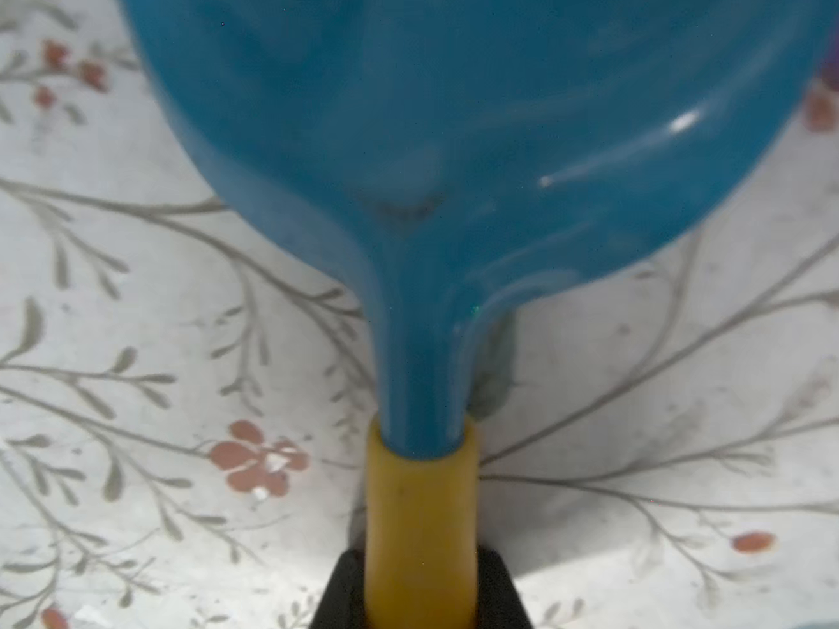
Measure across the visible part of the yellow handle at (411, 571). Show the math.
Real size ~ 2.0 cm
Opposite edges: (365, 571), (476, 572)
Size in pixels = sqrt((476 - 365)**2 + (572 - 571)**2) = 111 px
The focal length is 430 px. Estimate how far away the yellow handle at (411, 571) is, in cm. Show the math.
Distance = focal length * real size / size in pixels = 430 * 2.0 / 111 = 7.7 cm
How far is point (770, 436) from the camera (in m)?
0.081
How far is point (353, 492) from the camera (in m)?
0.093
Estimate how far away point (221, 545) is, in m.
0.101
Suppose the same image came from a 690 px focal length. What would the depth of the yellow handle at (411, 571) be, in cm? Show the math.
Distance = focal length * real size / size in pixels = 690 * 2.0 / 111 = 12.4 cm
